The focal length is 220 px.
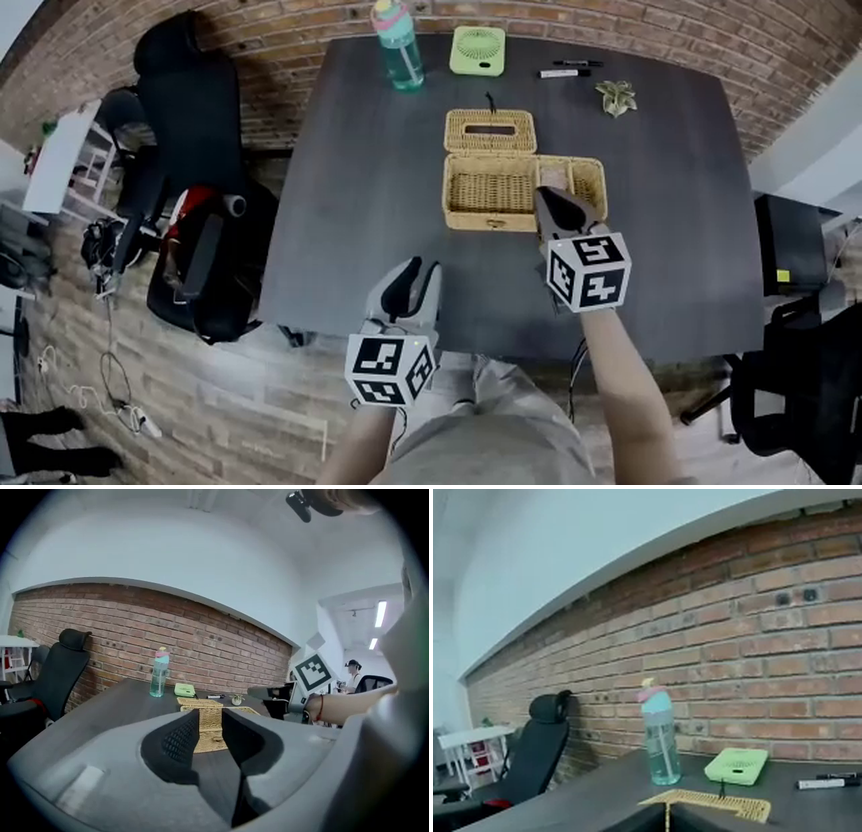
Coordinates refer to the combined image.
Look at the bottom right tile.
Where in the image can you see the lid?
[721,805]

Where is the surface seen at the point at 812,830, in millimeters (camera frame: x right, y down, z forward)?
(265, 270, 237)

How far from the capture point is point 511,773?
100.2 centimetres

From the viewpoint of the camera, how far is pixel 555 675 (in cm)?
126.4

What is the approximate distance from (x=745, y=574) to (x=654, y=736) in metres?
0.522

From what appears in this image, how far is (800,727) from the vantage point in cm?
49.7

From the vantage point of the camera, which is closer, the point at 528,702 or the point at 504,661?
the point at 528,702

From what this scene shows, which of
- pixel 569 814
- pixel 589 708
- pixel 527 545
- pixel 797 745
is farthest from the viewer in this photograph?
pixel 527 545

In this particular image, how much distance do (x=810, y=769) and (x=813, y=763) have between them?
0.125ft

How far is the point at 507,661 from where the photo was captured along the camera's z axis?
1.795m

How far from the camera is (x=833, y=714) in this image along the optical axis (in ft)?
1.461

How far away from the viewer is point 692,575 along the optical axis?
2.327 ft

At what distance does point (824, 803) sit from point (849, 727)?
0.237 m

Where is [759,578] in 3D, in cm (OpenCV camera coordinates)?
(30.6, -24.0, 57.6)

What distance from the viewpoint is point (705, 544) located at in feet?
2.217

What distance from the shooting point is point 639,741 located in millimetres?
858

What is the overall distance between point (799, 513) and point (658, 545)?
1.368ft

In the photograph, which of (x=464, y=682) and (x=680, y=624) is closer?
(x=680, y=624)
